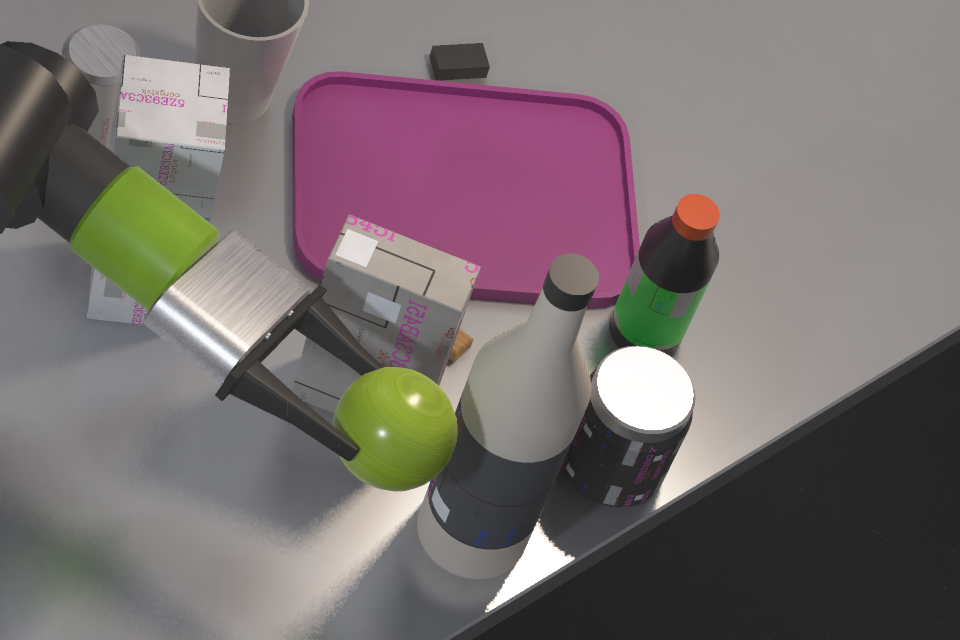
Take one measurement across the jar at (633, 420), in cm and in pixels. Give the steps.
True size ~ 11.5 cm
Edge pixels: (606, 505), (656, 349)
Apparent size = sqrt((656 - 606)**2 + (505 - 349)**2) = 164 px
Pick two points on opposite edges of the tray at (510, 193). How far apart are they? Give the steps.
True size ~ 25.3 cm
Edge pixels: (293, 173), (635, 206)
Apparent size = sqrt((635 - 293)**2 + (206 - 173)**2) = 344 px
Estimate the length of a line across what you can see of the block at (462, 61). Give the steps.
True size ~ 4.3 cm
Edge pixels: (431, 63), (487, 60)
Apparent size = sqrt((487 - 431)**2 + (63 - 60)**2) = 56 px
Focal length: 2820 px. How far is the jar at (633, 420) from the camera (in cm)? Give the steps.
Distance = focal length * true size / apparent size = 2820 * 11.5 / 164 = 197.7 cm
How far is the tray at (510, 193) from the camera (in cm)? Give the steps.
Distance = focal length * true size / apparent size = 2820 * 25.3 / 344 = 207.4 cm
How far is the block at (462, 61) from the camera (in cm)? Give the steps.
Distance = focal length * true size / apparent size = 2820 * 4.3 / 56 = 216.5 cm
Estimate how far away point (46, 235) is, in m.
1.967
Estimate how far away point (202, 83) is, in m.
1.808
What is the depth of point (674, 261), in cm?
192.3
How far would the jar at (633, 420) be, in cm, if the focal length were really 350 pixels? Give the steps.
Distance = focal length * true size / apparent size = 350 * 11.5 / 164 = 24.5 cm
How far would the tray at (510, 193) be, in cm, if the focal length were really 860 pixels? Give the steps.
Distance = focal length * true size / apparent size = 860 * 25.3 / 344 = 63.2 cm
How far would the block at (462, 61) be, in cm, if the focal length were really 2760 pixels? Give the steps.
Distance = focal length * true size / apparent size = 2760 * 4.3 / 56 = 211.9 cm
